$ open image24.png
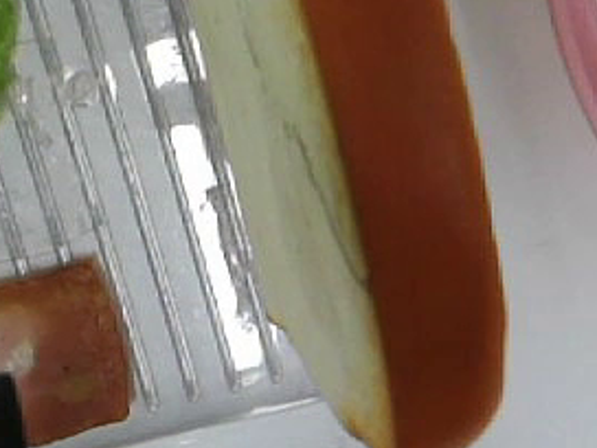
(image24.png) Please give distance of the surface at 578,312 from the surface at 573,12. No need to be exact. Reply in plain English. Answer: Straight-line distance, the surface at 578,312 to the surface at 573,12: 8 centimetres.
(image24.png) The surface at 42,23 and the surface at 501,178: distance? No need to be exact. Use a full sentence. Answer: Taking depth into account, the surface at 42,23 and the surface at 501,178 are 12 centimetres apart.
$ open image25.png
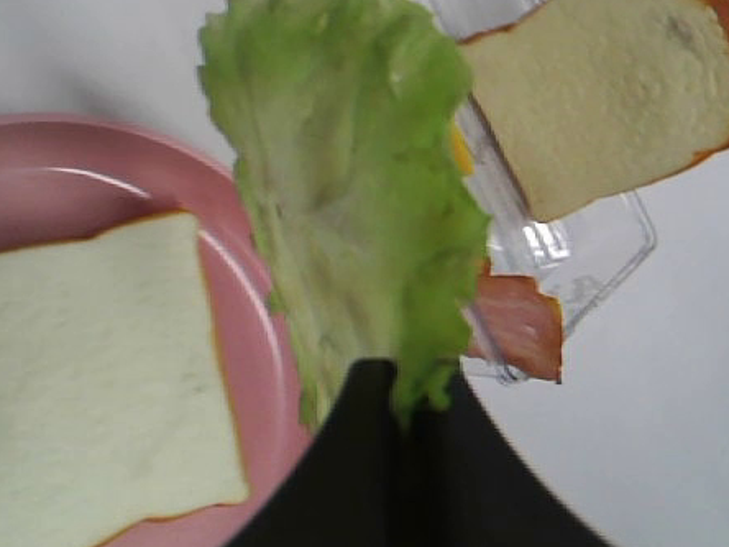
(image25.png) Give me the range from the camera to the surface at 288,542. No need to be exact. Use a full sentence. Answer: The depth at the surface at 288,542 is 8 centimetres.
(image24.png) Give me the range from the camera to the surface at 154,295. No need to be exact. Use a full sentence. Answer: Seen from the camera, the surface at 154,295 lies at a depth of 28 centimetres.
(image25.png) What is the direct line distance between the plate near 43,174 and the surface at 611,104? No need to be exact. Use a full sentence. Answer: The plate near 43,174 and the surface at 611,104 are 25 centimetres apart.
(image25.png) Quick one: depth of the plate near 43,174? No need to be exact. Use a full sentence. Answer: The depth at the plate near 43,174 is 28 centimetres.
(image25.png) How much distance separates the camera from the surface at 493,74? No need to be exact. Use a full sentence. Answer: The surface at 493,74 is at a depth of 41 centimetres.
